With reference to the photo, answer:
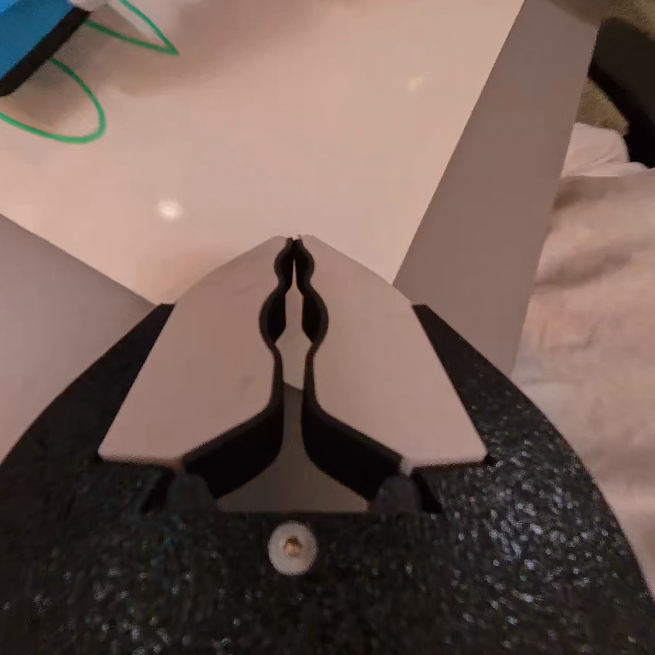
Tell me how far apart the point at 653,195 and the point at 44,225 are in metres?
0.318

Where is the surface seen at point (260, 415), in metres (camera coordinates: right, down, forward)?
(-0.012, 0.015, 0.071)

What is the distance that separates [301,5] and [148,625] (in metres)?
0.203

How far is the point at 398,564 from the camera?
0.053 meters

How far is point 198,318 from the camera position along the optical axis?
0.089 metres

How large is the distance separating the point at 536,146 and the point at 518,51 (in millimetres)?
57

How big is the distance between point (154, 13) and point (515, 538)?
7.05 inches

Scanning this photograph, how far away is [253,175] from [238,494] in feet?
0.387

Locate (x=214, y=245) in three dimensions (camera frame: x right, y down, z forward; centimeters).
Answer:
(-4.2, -3.1, 14.2)

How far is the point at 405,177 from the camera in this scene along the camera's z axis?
0.185 metres

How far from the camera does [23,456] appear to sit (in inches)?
2.47

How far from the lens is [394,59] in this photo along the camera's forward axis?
18.0 cm

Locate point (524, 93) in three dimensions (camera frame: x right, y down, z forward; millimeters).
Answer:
(114, -138, 228)

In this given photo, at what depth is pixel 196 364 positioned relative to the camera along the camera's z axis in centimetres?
7.9

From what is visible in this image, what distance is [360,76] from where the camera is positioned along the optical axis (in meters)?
0.171

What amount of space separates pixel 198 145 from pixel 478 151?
0.489ft

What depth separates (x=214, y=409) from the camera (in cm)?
7.2

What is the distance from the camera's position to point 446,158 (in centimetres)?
19.8
